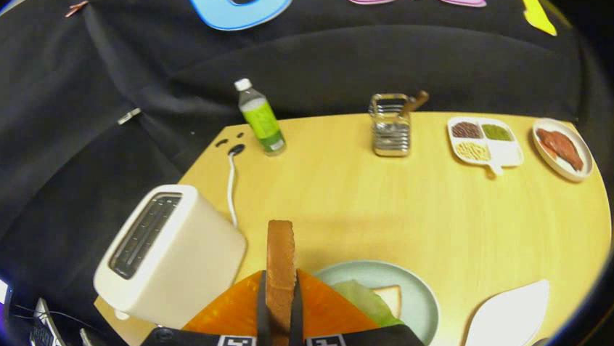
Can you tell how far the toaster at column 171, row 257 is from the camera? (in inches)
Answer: 8 inches
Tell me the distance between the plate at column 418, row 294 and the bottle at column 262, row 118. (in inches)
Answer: 18 inches
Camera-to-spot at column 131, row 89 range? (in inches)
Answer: 27 inches
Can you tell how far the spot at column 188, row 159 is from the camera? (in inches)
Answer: 36 inches
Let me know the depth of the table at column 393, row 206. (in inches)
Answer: 14 inches
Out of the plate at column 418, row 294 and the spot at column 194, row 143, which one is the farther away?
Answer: the spot at column 194, row 143
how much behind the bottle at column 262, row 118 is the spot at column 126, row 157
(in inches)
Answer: 8 inches
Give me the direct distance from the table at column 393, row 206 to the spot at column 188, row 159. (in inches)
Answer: 34 inches
